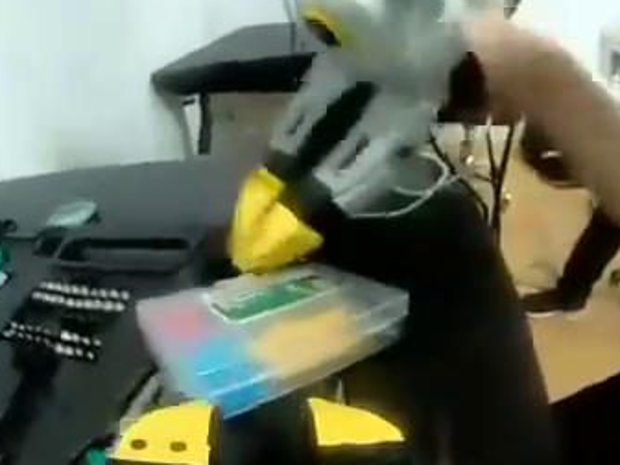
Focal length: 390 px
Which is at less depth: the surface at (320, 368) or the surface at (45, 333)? the surface at (320, 368)
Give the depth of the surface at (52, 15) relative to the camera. about 22.8 inches
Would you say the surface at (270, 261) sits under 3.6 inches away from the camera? nope
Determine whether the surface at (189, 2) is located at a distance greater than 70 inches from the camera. nope
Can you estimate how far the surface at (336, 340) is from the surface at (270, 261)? about 2.6 inches
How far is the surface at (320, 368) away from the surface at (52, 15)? about 33.0 inches
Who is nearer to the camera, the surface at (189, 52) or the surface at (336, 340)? the surface at (336, 340)
